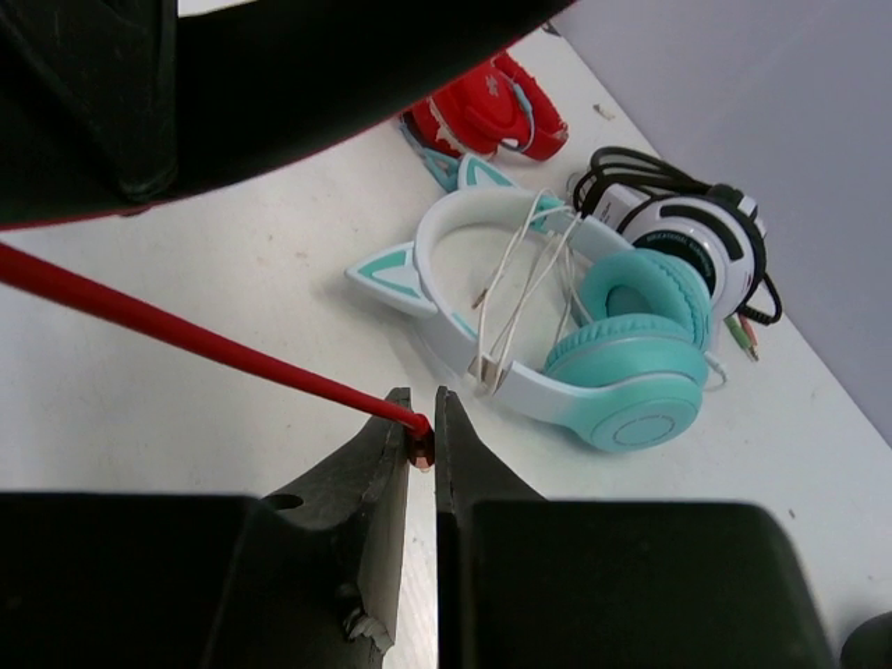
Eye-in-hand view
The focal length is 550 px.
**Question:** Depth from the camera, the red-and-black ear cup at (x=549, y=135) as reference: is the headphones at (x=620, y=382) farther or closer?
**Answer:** closer

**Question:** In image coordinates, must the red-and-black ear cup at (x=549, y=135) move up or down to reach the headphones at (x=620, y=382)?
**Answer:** down

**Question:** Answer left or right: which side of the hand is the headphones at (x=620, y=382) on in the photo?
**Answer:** right

